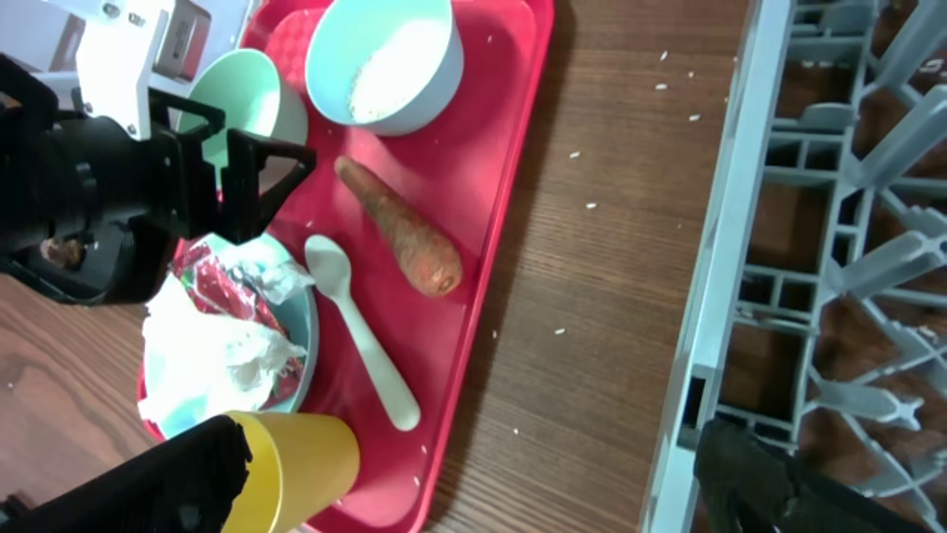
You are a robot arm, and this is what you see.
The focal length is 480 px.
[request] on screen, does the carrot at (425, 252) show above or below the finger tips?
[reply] Above
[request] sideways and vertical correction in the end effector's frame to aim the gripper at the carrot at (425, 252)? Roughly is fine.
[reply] Left 0.03 meters and down 0.04 meters
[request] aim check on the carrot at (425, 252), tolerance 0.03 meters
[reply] No
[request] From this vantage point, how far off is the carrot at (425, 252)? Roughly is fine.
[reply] 0.29 meters
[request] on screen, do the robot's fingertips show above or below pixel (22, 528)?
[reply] Above
